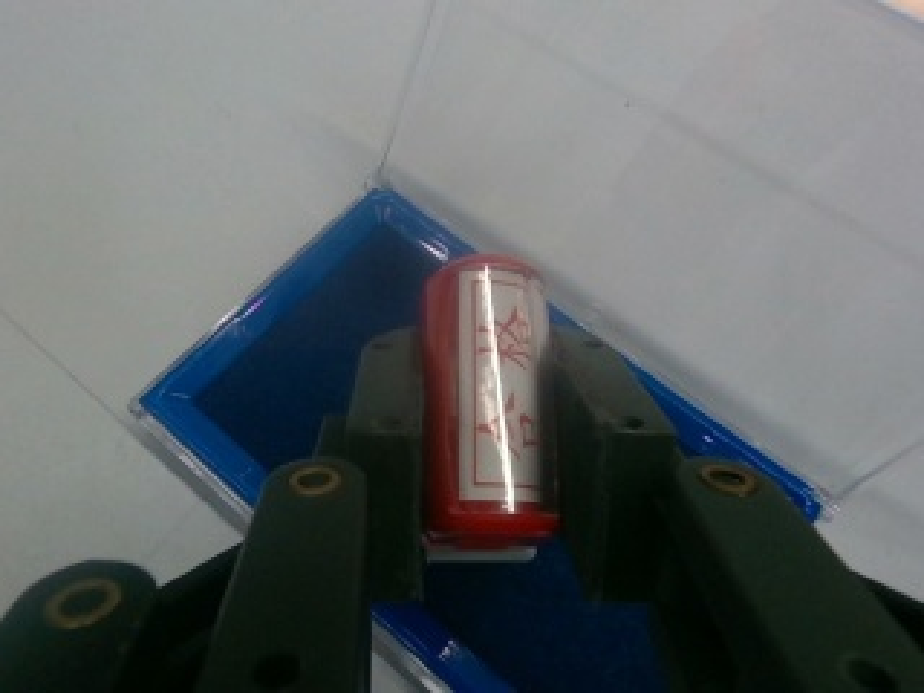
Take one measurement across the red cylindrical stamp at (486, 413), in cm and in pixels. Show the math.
Physical size ≈ 4.6 cm
Edge pixels: (479, 255), (492, 546)
Size in pixels = √((492 - 479)² + (546 - 255)²) = 291 px
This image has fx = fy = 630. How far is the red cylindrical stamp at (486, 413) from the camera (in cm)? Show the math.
Depth = focal length × physical size / size in pixels = 630 × 4.6 / 291 = 10.0 cm
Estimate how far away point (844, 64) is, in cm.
22.9
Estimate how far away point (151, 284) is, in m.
0.170
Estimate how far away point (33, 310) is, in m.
0.165
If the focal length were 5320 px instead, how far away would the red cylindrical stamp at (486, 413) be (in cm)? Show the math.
Depth = focal length × physical size / size in pixels = 5320 × 4.6 / 291 = 84.1 cm
